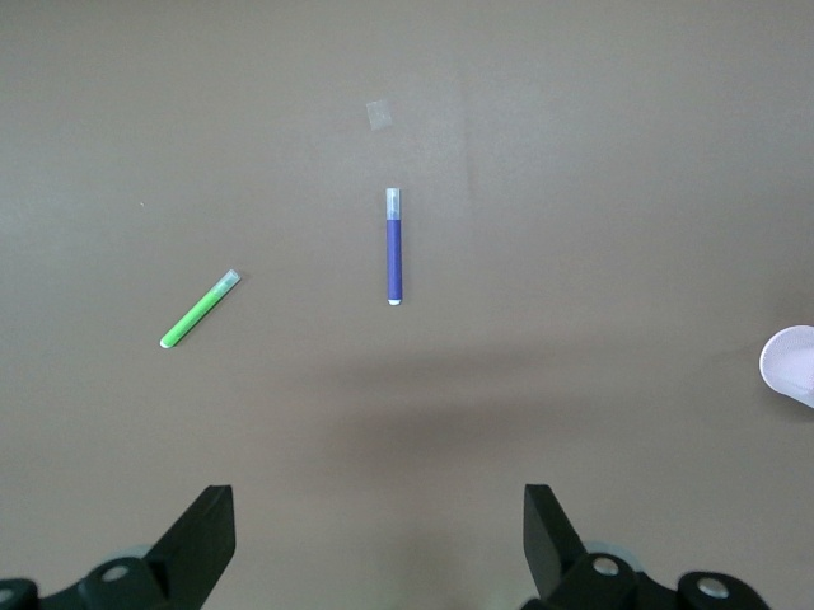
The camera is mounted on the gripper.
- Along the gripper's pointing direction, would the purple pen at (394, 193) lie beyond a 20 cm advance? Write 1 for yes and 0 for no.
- 1
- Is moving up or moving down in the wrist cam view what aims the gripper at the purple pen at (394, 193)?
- Up
